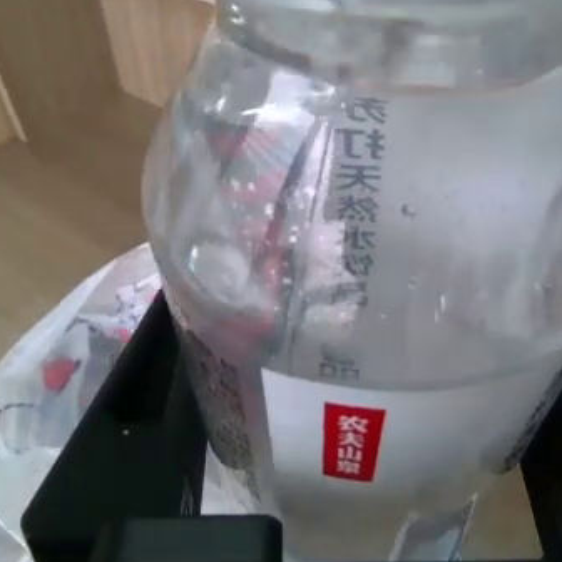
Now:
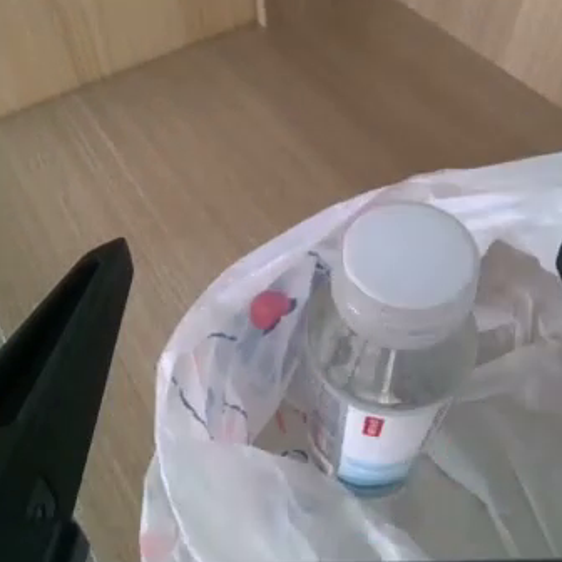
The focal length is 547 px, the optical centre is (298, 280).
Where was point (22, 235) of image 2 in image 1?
out of view
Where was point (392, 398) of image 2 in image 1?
moved
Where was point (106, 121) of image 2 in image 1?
out of view
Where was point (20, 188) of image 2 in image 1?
out of view
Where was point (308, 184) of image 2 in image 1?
[83, 266]
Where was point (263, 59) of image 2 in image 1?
[27, 168]
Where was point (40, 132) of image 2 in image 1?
out of view
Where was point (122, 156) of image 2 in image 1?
out of view
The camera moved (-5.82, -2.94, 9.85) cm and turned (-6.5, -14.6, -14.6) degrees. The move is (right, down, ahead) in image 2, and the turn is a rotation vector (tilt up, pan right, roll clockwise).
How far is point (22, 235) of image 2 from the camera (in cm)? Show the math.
In image 1: out of view, so can't triangulate
Depth ≈ 40.6 cm
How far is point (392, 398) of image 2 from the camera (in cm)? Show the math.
In image 1: it moved, so can't triangulate
Depth ≈ 17.7 cm
